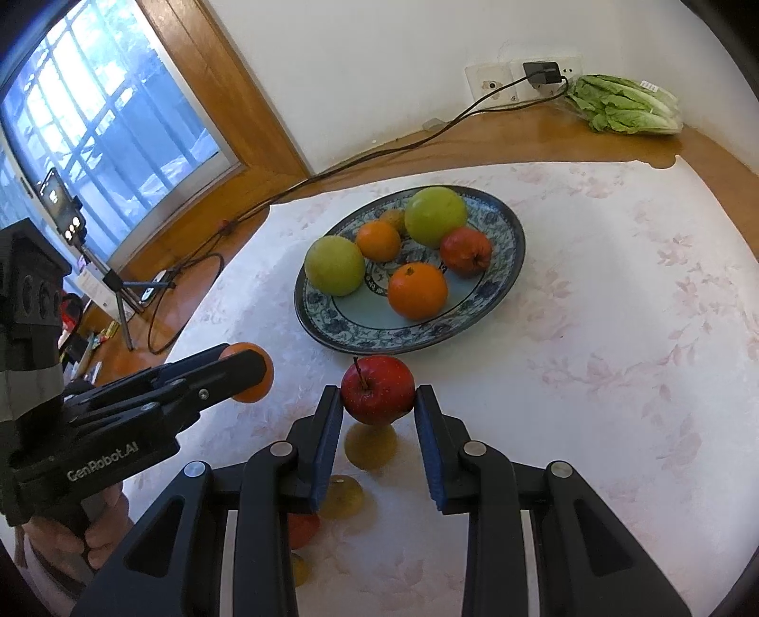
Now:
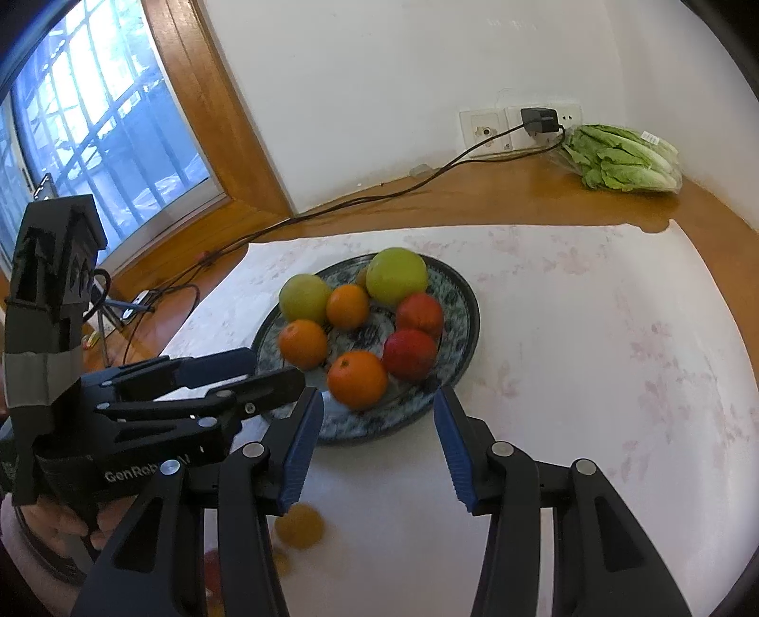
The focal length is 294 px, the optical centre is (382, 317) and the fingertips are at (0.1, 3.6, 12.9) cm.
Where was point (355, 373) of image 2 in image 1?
[417, 281]
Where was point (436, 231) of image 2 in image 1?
[460, 172]
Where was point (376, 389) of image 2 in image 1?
[437, 299]
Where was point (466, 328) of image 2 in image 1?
[511, 239]
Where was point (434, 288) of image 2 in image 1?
[472, 213]
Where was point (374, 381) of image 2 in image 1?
[434, 291]
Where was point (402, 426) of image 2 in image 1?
[470, 324]
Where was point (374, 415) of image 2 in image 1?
[438, 323]
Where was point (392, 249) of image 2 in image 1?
[424, 188]
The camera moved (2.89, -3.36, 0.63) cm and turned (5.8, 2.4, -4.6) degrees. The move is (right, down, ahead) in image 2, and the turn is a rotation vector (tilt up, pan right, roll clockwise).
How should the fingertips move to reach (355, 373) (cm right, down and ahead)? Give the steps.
In image 1: (417, 281)
Lens distortion: small
With the camera's turn undone = (417, 281) rotated by (-5.8, -2.4, 4.6) degrees = (406, 313)
Shift in y = 313 - 373 = -60 px
Pixels from centre = 313 - 317 = -4 px
Depth = (focal length · move down - pixels from centre · move ahead) / shift = (294 · (-3.36) - (-4) · 0.63) / (-60) = (-987.84 - (-2.52)) / (-60) = -985.32 / (-60) = 16.4 cm
Right of the camera = (x - centre x) · depth / focal length = (355 - 382) · 16.4 / 294 = -1.5 cm
Down from the camera = (y - centre y) · depth / focal length = (373 - 317) · 16.4 / 294 = 3.1 cm
From the fingertips = (right, down, depth) - fingertips = (-1.5, 3.1, 16.4) - (0.1, 3.6, 12.9) = (-1.6, -0.5, 3.5) cm
Between the fingers? no
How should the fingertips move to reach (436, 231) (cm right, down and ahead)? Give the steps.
In image 1: (460, 172)
Lens distortion: too large to triangulate
Estimated depth ≈ 30.4 cm
Right of the camera ≈ 5.9 cm
Down from the camera ≈ -9.2 cm
From the fingertips = (right, down, depth) - fingertips = (5.9, -9.2, 30.4) - (0.1, 3.6, 12.9) = (5.8, -12.8, 17.5) cm
Between the fingers? no
